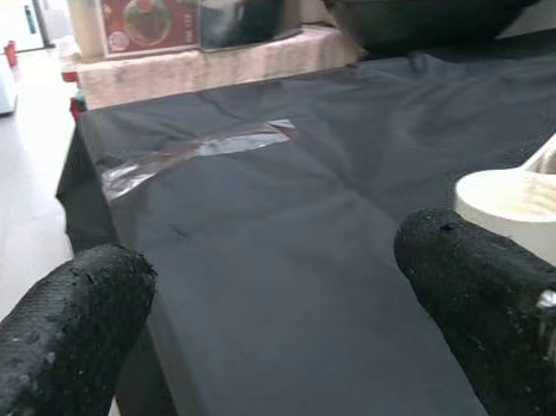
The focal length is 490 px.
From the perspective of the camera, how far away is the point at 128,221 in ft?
0.991

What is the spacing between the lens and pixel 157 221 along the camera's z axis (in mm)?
297

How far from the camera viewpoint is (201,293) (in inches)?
9.06

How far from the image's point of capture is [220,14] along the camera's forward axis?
894 millimetres

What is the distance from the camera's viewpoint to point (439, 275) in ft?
0.294

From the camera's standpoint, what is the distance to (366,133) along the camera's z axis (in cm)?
41.2

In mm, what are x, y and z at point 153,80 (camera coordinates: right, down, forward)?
(-226, -232, 873)

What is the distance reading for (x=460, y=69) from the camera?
1.940 feet

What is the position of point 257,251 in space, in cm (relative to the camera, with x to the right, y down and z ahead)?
(-1.1, 2.3, 25.9)

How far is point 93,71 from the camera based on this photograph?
2.714 feet

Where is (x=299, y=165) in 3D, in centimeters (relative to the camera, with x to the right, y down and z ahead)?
(1.6, -3.1, 35.9)

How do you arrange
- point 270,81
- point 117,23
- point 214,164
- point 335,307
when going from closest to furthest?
point 335,307
point 214,164
point 270,81
point 117,23

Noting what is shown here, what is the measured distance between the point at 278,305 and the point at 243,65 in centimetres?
78.3

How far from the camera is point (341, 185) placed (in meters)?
0.324

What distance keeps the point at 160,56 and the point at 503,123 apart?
2.124 ft

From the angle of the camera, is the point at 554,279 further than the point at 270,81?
No

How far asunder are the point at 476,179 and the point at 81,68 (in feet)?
2.553

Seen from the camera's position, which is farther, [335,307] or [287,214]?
[287,214]

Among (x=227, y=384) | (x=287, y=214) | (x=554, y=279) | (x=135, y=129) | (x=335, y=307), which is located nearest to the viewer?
(x=554, y=279)

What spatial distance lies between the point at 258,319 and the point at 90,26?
31.92 inches

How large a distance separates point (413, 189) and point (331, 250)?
9.0 cm

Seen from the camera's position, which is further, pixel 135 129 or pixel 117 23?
pixel 117 23

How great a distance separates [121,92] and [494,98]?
0.628m
